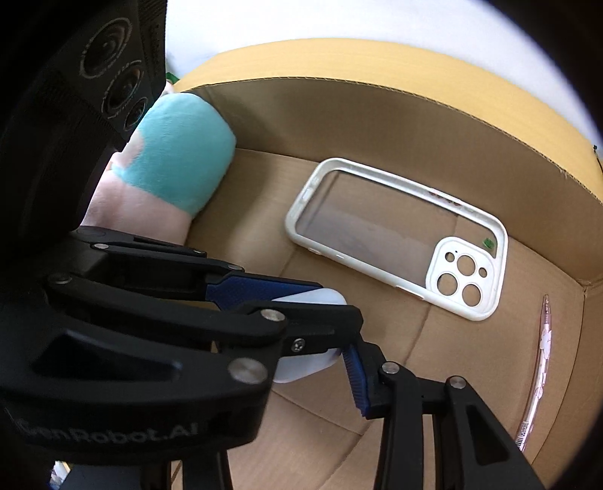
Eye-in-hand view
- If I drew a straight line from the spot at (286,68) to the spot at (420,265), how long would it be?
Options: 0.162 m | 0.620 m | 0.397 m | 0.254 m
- 0.397 m
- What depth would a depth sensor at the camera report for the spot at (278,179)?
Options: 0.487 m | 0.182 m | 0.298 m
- 0.182 m
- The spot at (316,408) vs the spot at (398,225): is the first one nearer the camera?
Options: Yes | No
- Yes
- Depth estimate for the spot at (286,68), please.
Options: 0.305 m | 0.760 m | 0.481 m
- 0.305 m
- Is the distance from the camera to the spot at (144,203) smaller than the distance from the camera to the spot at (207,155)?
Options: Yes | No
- Yes
